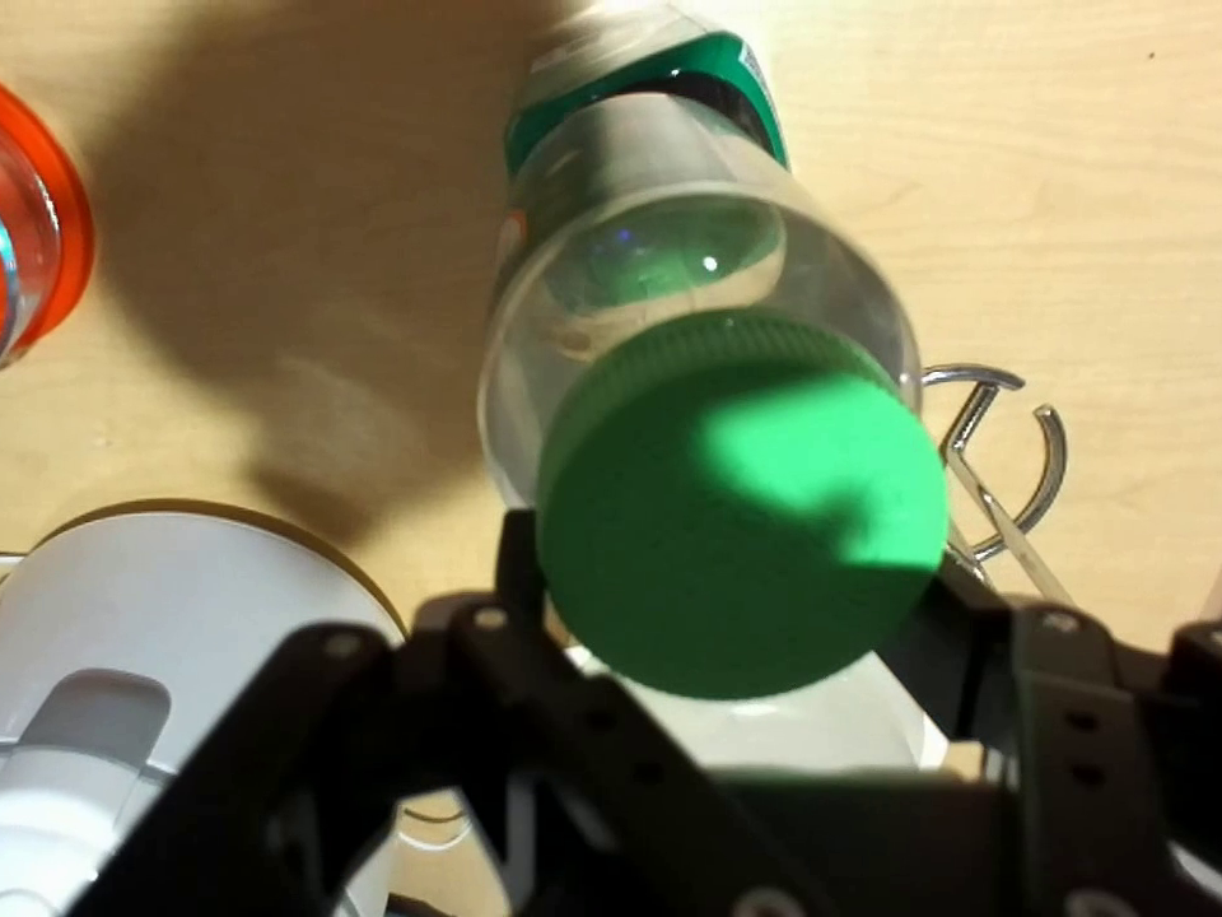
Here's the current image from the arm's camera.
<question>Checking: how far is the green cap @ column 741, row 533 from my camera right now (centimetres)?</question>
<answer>Approximately 13.0 cm</answer>
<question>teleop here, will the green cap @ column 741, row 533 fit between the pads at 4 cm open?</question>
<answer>No</answer>
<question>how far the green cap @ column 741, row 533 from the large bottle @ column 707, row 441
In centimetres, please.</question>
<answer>Approximately 1.5 cm</answer>
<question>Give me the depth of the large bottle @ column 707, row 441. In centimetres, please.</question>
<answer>Approximately 12.4 cm</answer>
